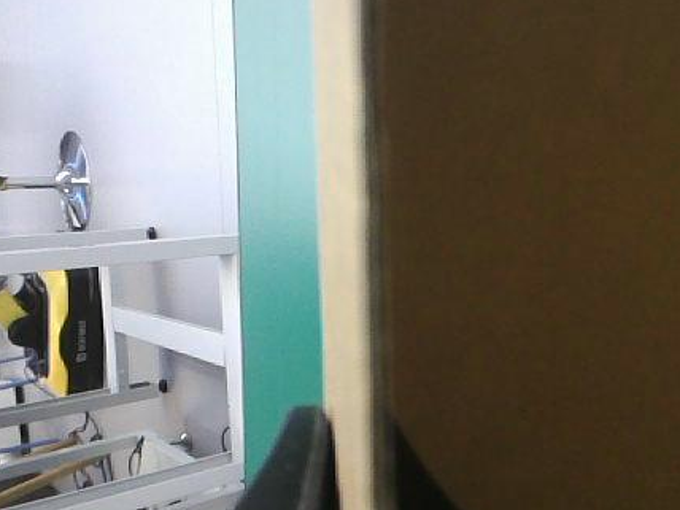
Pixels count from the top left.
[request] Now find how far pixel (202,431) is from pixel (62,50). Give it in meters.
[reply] approximately 1.577 m
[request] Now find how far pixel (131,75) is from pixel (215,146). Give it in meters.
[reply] approximately 0.590 m
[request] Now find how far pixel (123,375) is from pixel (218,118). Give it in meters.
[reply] approximately 1.114 m
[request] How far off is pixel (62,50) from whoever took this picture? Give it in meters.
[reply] approximately 3.012 m
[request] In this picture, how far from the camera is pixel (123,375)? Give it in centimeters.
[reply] approximately 275.7 cm
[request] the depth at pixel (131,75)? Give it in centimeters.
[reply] approximately 253.1 cm
